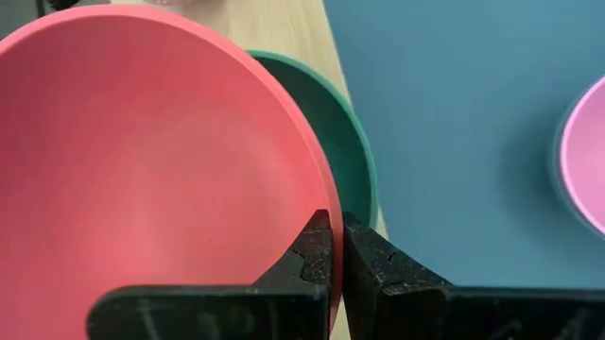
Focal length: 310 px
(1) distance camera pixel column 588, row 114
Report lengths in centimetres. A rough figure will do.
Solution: 26
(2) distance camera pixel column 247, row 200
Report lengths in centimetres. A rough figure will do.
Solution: 13
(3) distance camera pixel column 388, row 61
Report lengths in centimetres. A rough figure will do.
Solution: 34
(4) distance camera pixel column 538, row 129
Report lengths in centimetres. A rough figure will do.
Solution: 29
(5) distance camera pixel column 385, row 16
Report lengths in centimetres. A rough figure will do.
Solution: 35
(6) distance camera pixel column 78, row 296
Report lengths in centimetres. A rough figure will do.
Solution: 13
